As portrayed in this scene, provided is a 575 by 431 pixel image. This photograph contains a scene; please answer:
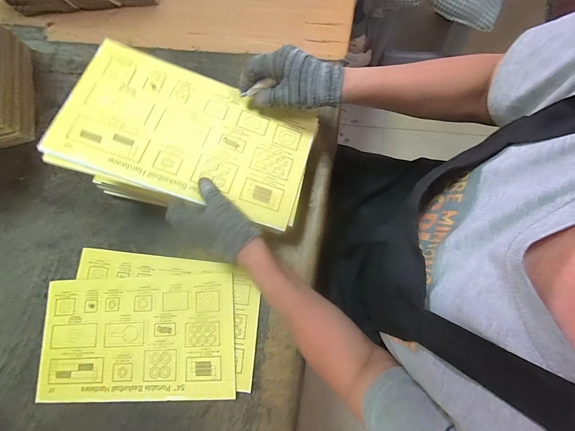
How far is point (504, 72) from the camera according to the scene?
0.915ft

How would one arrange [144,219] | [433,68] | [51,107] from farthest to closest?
[51,107], [144,219], [433,68]

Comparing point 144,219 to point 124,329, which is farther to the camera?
point 144,219

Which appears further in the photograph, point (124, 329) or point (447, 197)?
point (124, 329)

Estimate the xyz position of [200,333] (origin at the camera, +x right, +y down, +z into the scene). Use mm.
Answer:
(-131, 180, 409)

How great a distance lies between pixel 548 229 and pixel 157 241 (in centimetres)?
47.8

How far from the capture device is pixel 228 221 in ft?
1.04

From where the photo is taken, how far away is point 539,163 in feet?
0.62

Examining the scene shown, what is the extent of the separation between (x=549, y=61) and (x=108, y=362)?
0.63 meters

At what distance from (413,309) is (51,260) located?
55.6 centimetres

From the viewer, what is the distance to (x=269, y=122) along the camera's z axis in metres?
0.40

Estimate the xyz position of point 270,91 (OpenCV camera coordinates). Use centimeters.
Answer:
(-2.3, -16.6, 35.9)

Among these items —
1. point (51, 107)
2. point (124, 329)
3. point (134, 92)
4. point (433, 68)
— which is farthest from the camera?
point (51, 107)

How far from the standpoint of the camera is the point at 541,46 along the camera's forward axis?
9.77 inches

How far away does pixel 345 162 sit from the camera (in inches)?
20.84

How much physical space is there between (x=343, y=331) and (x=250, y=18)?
22.23 inches

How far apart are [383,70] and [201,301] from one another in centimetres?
41.5

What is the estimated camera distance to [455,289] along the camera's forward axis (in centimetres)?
20.9

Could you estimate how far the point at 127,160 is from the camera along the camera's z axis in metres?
0.35

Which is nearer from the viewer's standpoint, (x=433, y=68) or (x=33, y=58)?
(x=433, y=68)

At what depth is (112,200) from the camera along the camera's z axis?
47.6 centimetres

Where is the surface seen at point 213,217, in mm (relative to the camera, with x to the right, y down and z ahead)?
(-87, 2, 318)

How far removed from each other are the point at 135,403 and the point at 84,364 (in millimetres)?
100
